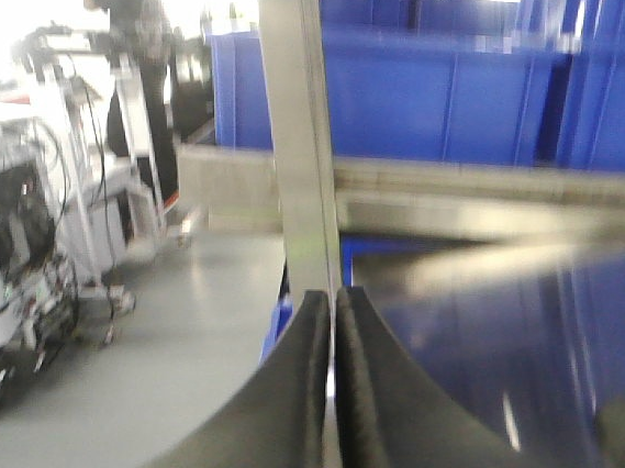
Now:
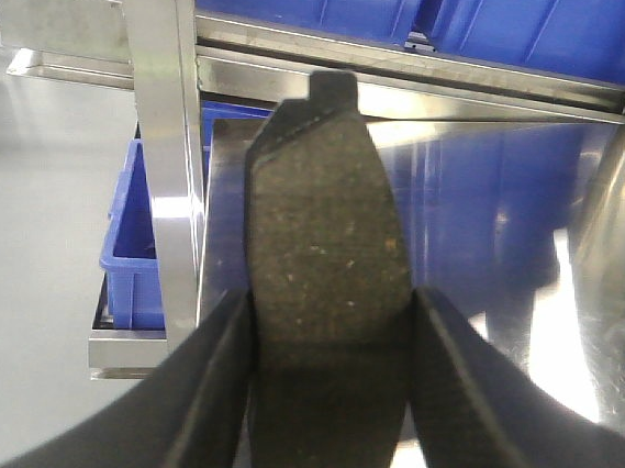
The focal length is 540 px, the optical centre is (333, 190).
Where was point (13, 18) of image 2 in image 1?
[188, 183]
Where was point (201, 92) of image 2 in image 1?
[340, 231]
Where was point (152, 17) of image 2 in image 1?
[297, 165]
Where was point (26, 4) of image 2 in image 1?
[199, 171]
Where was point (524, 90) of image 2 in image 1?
out of view
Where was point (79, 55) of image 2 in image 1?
[238, 209]
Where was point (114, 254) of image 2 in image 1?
hidden
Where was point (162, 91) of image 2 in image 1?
[306, 230]
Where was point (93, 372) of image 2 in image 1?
out of view
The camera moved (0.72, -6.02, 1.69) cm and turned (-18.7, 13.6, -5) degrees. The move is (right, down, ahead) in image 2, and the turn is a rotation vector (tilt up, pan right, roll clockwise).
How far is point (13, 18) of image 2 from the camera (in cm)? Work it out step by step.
In image 1: (188, 183)
Lens distortion: small
With the camera's turn undone = (188, 183) rotated by (18.7, -13.6, 5) degrees = (31, -34)
Shift in y = -34 - 18 = -52 px
Pixels from centre = -34 - 190 = -224 px
Depth = (focal length × move down - pixels from centre × move ahead) / shift = (540 × (-6.02) - (-224) × 1.69) / (-52) = (-3250.8 - (-378.56)) / (-52) = -2872.24 / (-52) = 55.2 cm
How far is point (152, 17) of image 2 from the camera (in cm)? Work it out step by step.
In image 1: (297, 165)
Lens distortion: small
With the camera's turn undone = (297, 165) rotated by (18.7, -13.6, 5) degrees = (166, -37)
Shift in y = -37 - 17 = -54 px
Pixels from centre = -37 - 190 = -227 px
Depth = (focal length × move down - pixels from centre × move ahead) / shift = (540 × (-6.02) - (-227) × 1.69) / (-54) = (-3250.8 - (-383.63)) / (-54) = -2867.17 / (-54) = 53.1 cm
